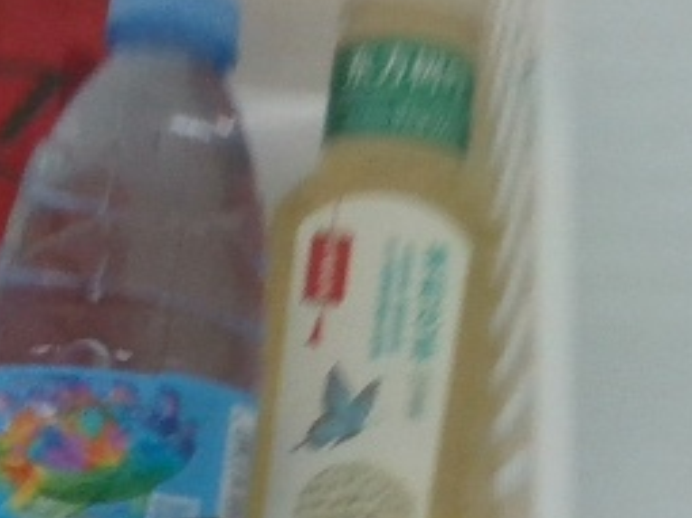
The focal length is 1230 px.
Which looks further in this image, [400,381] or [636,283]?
[636,283]

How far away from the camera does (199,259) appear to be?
0.28 m

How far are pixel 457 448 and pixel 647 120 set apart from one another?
0.14 m

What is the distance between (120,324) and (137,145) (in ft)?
0.14

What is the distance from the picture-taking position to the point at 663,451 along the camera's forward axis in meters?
0.36

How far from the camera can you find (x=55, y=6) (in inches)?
13.78

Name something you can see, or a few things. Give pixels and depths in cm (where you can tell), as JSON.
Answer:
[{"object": "yellow tea bottle", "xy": [381, 343], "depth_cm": 30.4}, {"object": "clear blue-capped water bottle", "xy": [107, 343]}]

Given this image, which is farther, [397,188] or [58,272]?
[397,188]

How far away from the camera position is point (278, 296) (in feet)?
1.02

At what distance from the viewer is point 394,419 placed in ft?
0.98

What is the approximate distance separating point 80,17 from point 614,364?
18.3cm

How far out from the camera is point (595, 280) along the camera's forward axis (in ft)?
1.24

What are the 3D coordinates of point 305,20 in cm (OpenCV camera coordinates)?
(-1.2, -7.2, 37.9)

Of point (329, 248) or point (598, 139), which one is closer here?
point (329, 248)

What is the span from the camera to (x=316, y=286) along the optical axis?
0.31 meters

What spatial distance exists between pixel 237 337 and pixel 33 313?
0.04 m

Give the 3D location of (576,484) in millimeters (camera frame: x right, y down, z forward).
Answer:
(68, 67, 358)

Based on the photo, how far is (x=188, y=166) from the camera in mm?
291
